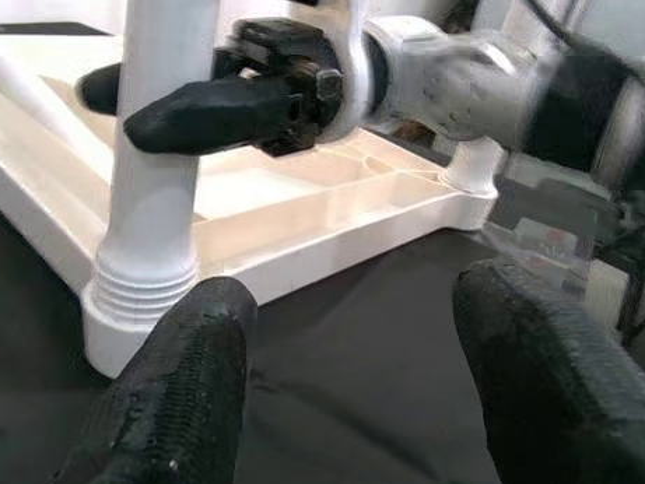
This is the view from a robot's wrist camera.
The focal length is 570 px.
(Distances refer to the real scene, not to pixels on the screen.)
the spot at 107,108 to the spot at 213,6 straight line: 78 millimetres
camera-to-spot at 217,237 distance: 365 millimetres
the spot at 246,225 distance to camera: 384 millimetres
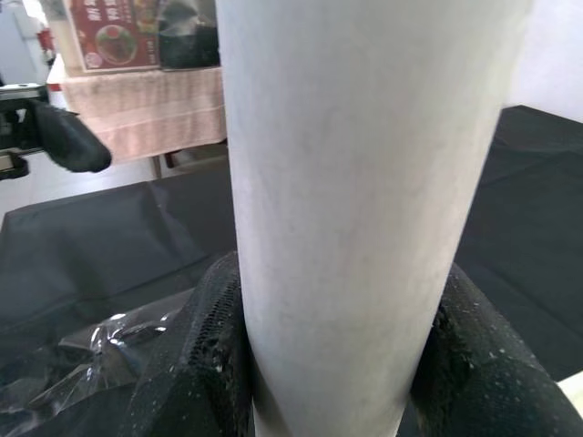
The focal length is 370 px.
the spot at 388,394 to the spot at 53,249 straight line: 362 millimetres
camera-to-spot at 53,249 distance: 339 millimetres
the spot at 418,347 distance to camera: 64 millimetres
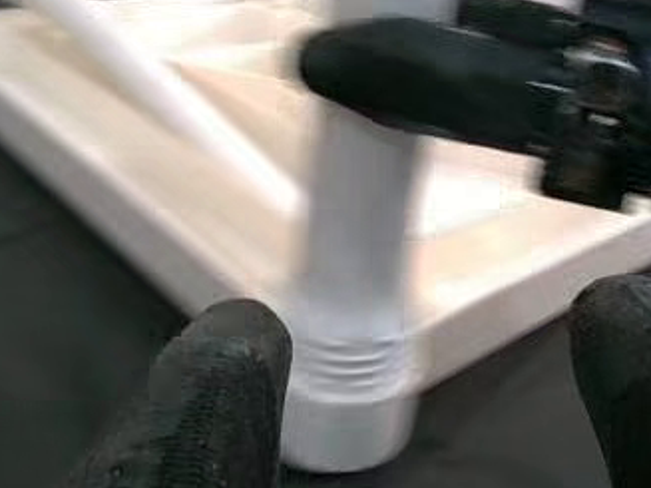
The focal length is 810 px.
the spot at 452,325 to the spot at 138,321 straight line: 141 millimetres
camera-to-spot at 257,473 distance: 85 millimetres
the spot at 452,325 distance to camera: 347 millimetres
